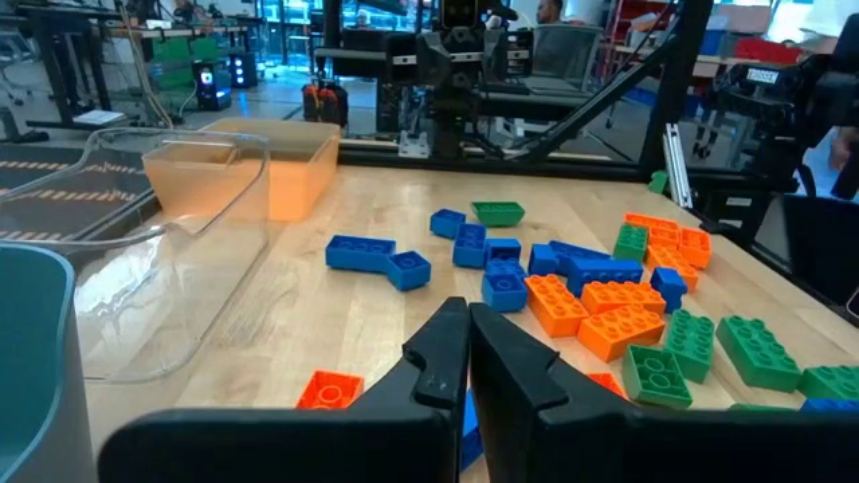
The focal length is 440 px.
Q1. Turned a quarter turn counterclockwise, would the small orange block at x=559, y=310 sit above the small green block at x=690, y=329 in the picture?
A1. no

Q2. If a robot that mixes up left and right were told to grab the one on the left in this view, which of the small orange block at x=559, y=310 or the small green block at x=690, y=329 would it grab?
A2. the small green block

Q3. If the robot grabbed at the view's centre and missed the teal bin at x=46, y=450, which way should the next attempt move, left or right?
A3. left

